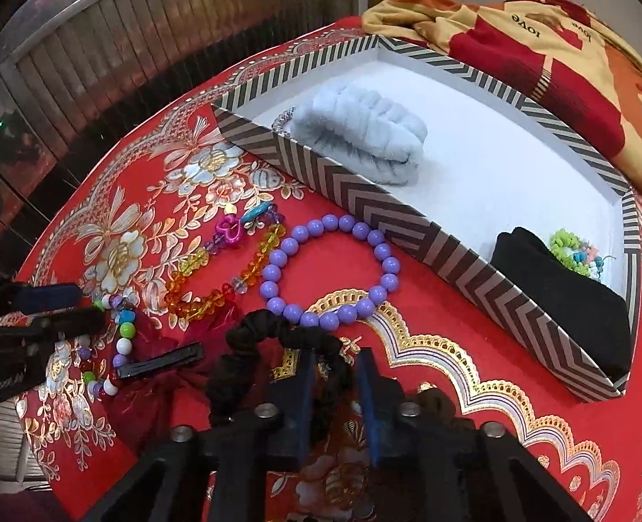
the black cloth at pixel (553, 277)/the surface at (276, 440) farther from lens ... The black cloth at pixel (553, 277).
the pale blue scrunchie at pixel (363, 132) camera range ... 0.15 m.
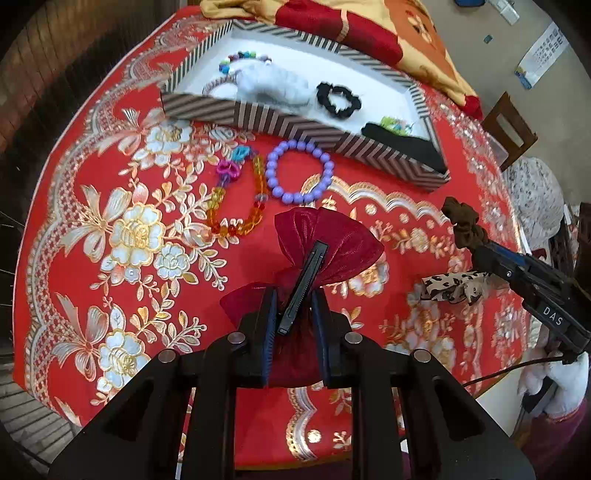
the dark red velvet bow at pixel (332, 240)/the leopard-print ribbon at pixel (448, 288) farther from lens ... The leopard-print ribbon.
the striped box at pixel (295, 126) camera range ... 0.19 m.
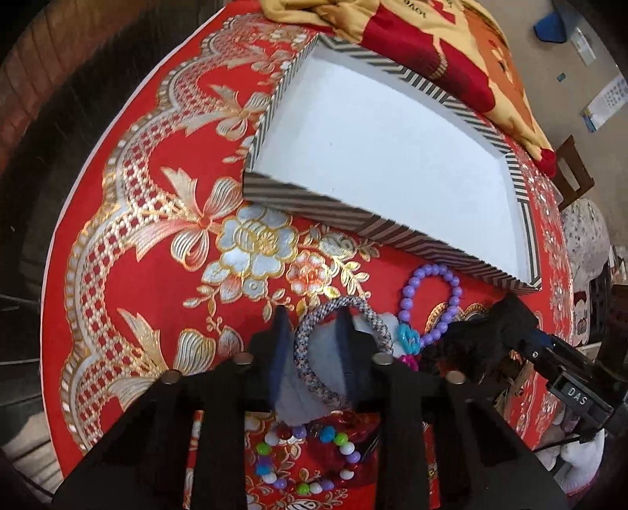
the surface at (318, 352)/the surface at (161, 189) farther from lens ... The surface at (161, 189).
the surface at (333, 87) camera range ... 0.21 m.
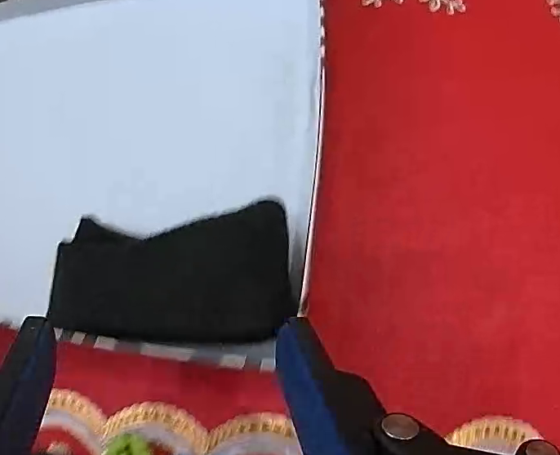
the surface at (264, 134)/the black bow at pixel (174, 284) farther from lens ... The surface at (264, 134).
the surface at (505, 426) camera range ... 0.17 m.
